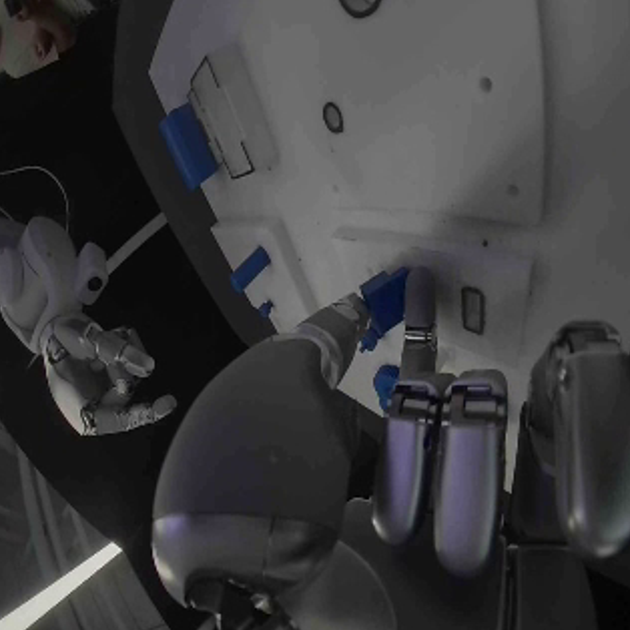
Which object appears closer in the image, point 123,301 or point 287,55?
point 287,55

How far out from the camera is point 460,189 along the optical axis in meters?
0.092

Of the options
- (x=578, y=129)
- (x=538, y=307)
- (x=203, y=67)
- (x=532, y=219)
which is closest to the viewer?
(x=578, y=129)

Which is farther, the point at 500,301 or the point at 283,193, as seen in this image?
the point at 283,193

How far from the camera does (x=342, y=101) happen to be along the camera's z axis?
0.360 feet

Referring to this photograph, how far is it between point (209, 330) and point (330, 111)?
1344 mm

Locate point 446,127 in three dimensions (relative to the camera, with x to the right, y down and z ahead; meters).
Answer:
(0.045, -0.056, 0.083)

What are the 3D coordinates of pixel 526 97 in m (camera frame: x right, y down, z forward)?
(0.060, -0.055, 0.056)

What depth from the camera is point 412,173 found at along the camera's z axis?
0.344ft

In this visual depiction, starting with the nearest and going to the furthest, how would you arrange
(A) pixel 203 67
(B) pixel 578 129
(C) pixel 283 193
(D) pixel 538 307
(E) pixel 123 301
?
(B) pixel 578 129 < (D) pixel 538 307 < (A) pixel 203 67 < (C) pixel 283 193 < (E) pixel 123 301

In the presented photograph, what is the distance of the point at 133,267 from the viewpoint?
1.204 m

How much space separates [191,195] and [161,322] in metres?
1.079

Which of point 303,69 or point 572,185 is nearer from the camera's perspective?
point 572,185

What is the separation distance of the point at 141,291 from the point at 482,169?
1.469 metres

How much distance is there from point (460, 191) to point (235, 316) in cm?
55.9

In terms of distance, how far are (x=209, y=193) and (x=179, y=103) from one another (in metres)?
0.091

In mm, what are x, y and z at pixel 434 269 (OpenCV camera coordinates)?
(57, -18, 124)

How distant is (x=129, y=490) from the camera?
1.036 m

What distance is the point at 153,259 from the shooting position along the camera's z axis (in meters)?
1.257

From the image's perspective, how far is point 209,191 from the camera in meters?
0.300

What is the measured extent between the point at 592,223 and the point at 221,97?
19.8cm

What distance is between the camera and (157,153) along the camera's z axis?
392 millimetres

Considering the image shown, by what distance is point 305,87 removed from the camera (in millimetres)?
119
